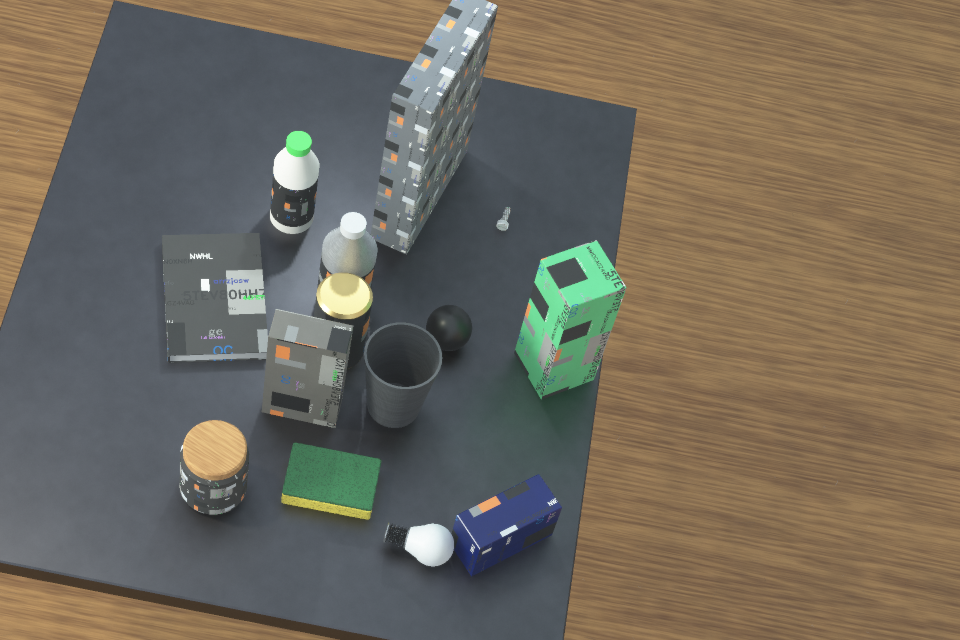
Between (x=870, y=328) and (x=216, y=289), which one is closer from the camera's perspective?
(x=216, y=289)

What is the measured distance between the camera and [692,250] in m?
3.53

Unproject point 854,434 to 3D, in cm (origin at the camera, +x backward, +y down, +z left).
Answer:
(-336.3, 19.6, -64.0)

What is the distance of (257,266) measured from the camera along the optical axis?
7.987 ft

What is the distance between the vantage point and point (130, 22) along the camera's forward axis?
103.97 inches

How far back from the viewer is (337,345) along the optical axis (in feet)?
7.24

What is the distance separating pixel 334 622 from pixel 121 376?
1.319 ft

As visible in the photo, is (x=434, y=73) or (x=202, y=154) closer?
(x=434, y=73)

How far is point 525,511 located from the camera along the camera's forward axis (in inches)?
88.09

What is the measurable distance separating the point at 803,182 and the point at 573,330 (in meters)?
1.47

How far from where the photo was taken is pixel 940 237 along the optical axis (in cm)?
362.4

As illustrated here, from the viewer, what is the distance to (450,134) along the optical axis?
2.43 metres

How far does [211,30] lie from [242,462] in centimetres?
72.0

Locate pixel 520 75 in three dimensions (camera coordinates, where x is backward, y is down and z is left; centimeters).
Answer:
(-369.8, -45.9, -7.6)

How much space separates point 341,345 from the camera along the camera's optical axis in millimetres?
2209

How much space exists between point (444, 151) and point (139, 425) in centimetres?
50.3

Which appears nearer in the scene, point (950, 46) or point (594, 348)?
point (594, 348)

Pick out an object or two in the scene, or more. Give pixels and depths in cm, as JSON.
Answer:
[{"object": "bulb", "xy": [423, 542], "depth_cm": 223.0}, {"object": "box", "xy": [569, 318], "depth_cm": 225.6}]
